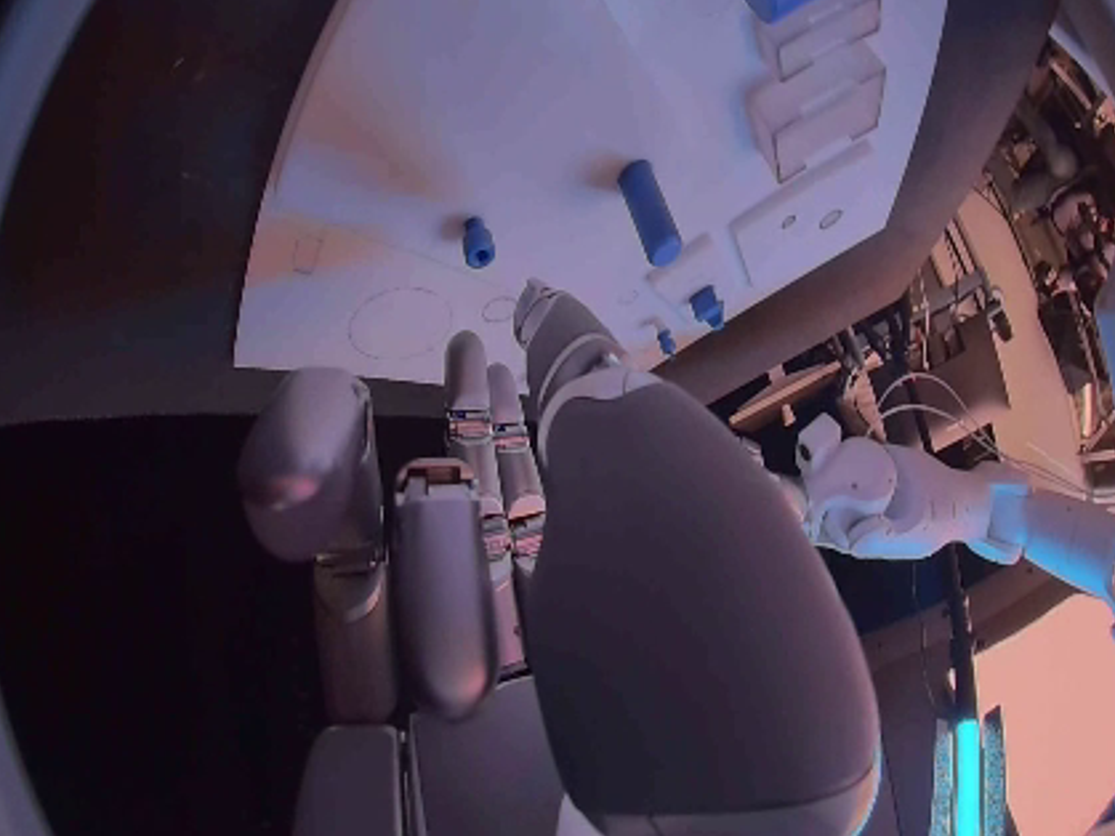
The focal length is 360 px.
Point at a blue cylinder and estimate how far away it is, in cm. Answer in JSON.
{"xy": [647, 206], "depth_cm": 13.7}
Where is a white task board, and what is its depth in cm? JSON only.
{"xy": [429, 97], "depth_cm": 9.1}
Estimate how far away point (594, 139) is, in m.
0.13
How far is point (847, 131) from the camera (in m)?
0.13
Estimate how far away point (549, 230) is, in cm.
17.4
